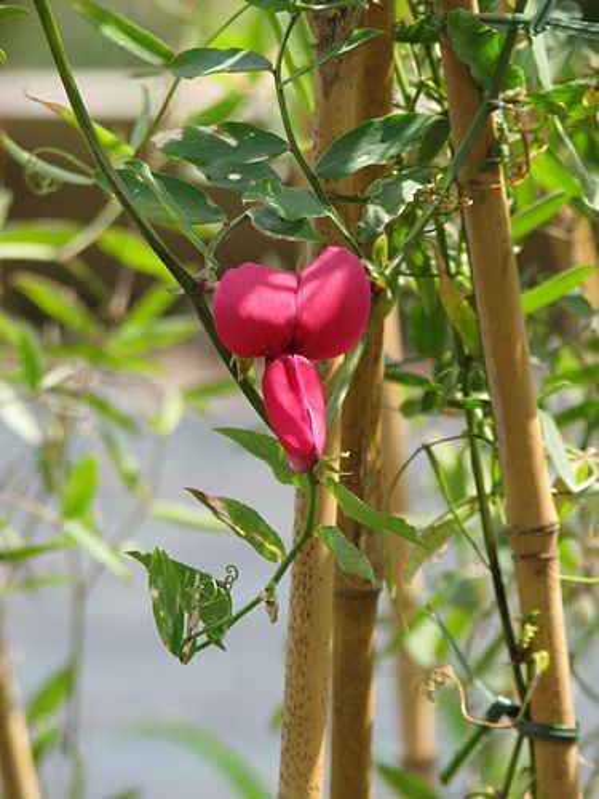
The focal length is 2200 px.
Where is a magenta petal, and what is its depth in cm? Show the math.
Position in the image: (296, 408)
Edge pixels: (285, 355), (307, 469)
Size in the image = √((307 − 285)² + (469 − 355)²) = 116 px
Physical size ≈ 2.1 cm
Depth = focal length × physical size ÷ size in the image = 2200 × 2.1 ÷ 116 = 39.8 cm
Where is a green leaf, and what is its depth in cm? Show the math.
Position in the image: (226, 152)
Edge pixels: (157, 143), (286, 151)
Size in the image = √((286 − 157)² + (151 − 143)²) = 129 px
Physical size ≈ 2.5 cm
Depth = focal length × physical size ÷ size in the image = 2200 × 2.5 ÷ 129 = 42.6 cm
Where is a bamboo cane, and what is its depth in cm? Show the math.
Position in the image: (317, 558)
Edge pixels: (304, 795), (336, 15)
Size in the image = √((336 − 304)² + (795 − 15)²) = 781 px
Physical size ≈ 16.3 cm
Depth = focal length × physical size ÷ size in the image = 2200 × 16.3 ÷ 781 = 45.9 cm
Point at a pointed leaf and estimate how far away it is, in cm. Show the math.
Position in the image: (374, 143)
Edge pixels: (317, 170), (436, 117)
Size in the image = √((436 − 317)² + (170 − 117)²) = 130 px
Physical size ≈ 2.6 cm
Depth = focal length × physical size ÷ size in the image = 2200 × 2.6 ÷ 130 = 44.0 cm
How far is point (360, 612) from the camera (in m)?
0.499
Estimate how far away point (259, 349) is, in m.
0.396
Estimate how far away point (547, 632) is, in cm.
47.6
